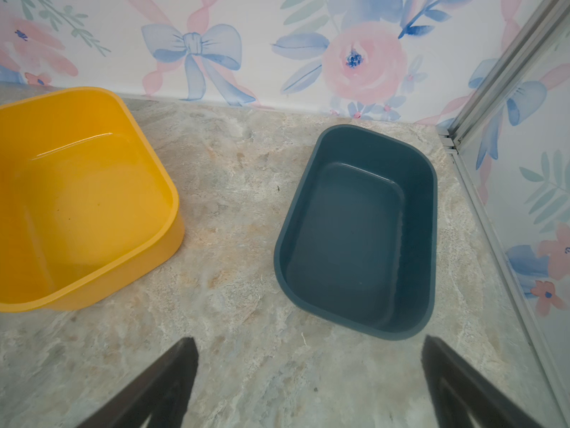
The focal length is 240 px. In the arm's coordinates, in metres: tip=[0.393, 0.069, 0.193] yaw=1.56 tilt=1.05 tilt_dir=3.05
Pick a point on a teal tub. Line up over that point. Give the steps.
Teal tub: at (356, 241)
Where the gripper would land: (284, 369)
Error right in the picture ≈ 0.090 m
Error up in the picture ≈ 0.139 m
Picture right, in the arm's axes = (cos(yaw), sin(yaw)) = (cos(1.56), sin(1.56)) = (0.011, 1.000)
Picture up, in the arm's axes = (-sin(yaw), cos(yaw)) = (-1.000, 0.011)
Move = error right × picture right + error up × picture up = 0.090 × (0.011, 1.000) + 0.139 × (-1.000, 0.011) = (-0.138, 0.092) m
New position = tip + move = (0.393, 0.069) + (-0.138, 0.092) = (0.255, 0.161) m
Distance to move = √((-0.138)² + 0.092²) = 0.166 m
Lined up to begin with (within 0.02 m)? 0.166 ≥ 0.02, so no
